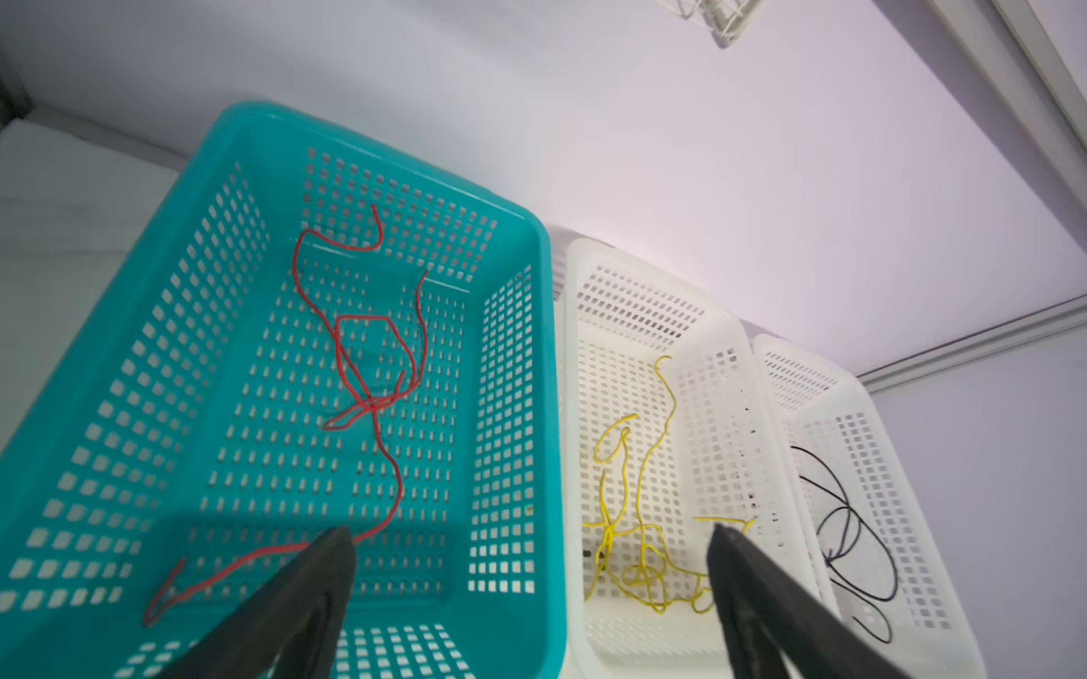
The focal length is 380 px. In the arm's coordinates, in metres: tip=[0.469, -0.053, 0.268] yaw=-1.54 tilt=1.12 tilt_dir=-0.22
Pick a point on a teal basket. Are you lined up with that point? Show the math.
Teal basket: pixel (171, 454)
Where the gripper would land if lowered straight down: (374, 595)
Offset right in the picture ≈ -0.138 m
Offset up in the picture ≈ 0.068 m
Picture right, in the arm's axes = (cos(yaw), sin(yaw)) = (cos(-1.54), sin(-1.54)) = (0.031, -1.000)
Picture up, in the arm's axes = (-sin(yaw), cos(yaw)) = (1.000, 0.031)
Move = offset right × picture right + offset up × picture up = -0.138 × (0.031, -1.000) + 0.068 × (1.000, 0.031) = (0.064, 0.140) m
Target = tip + move = (0.469, -0.053) + (0.064, 0.140) = (0.533, 0.087) m
Length of the move = √(0.064² + 0.140²) = 0.154 m
Lined up (within 0.02 m)? 0.154 ≥ 0.02, so no
